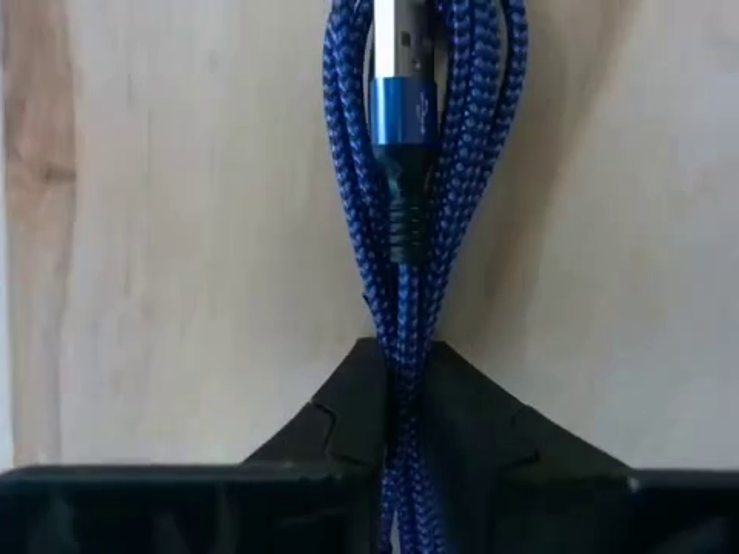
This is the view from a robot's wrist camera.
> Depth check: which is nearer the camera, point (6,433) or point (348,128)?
point (348,128)
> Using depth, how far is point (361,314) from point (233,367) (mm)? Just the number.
29
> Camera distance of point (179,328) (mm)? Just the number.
100
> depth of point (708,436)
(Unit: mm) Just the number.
102
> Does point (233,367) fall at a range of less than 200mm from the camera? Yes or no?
yes
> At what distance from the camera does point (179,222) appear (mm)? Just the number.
93
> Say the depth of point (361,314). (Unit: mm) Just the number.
97
